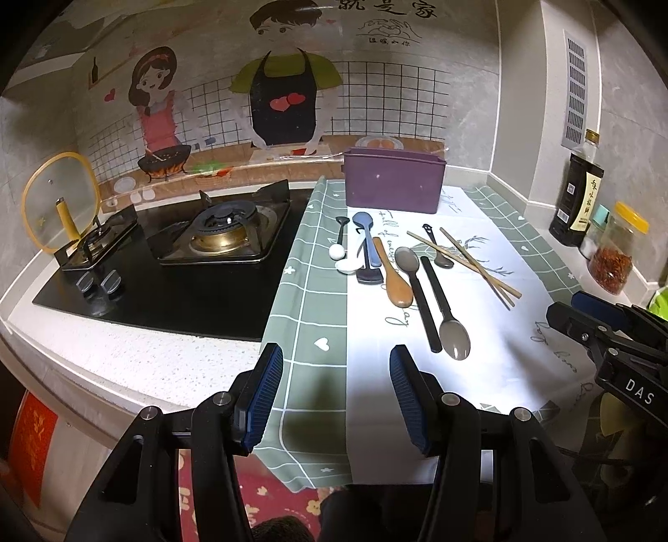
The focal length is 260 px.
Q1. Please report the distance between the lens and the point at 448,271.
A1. About 33 cm from the camera.

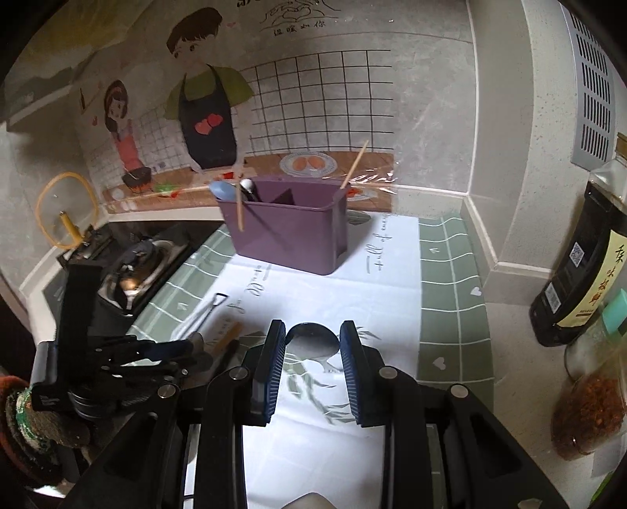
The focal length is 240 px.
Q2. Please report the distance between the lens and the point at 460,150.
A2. About 32 cm from the camera.

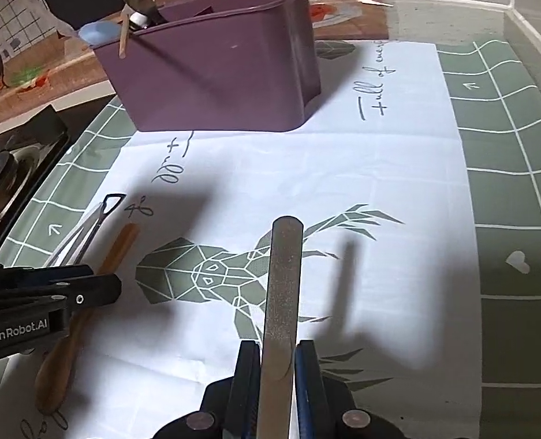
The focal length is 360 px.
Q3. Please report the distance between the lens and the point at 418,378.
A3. About 14 cm from the camera.

